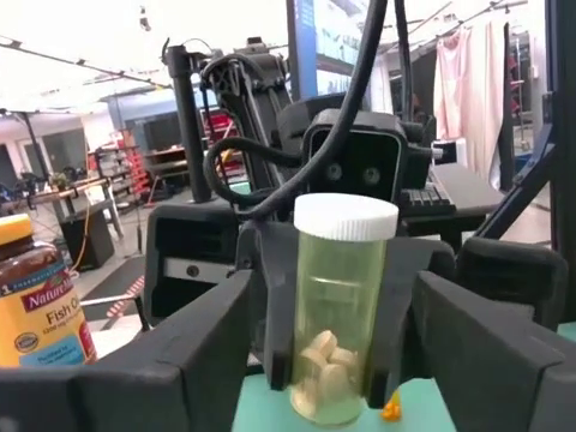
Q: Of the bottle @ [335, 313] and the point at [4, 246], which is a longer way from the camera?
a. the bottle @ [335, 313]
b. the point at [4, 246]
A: b
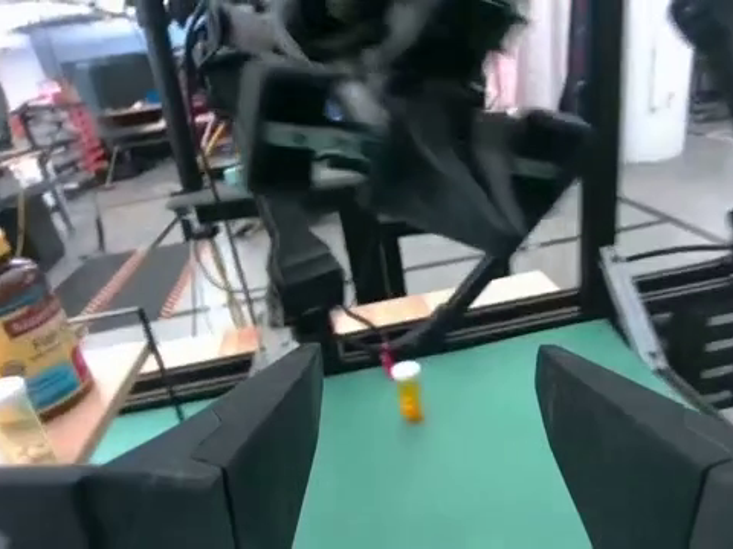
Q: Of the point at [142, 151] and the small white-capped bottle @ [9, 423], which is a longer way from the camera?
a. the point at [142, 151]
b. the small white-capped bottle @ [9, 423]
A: a
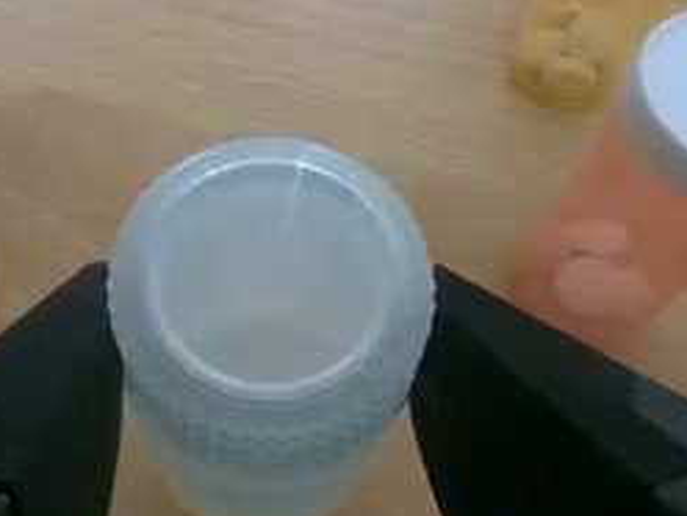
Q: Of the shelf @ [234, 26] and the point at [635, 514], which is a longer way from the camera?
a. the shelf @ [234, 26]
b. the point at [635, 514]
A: a
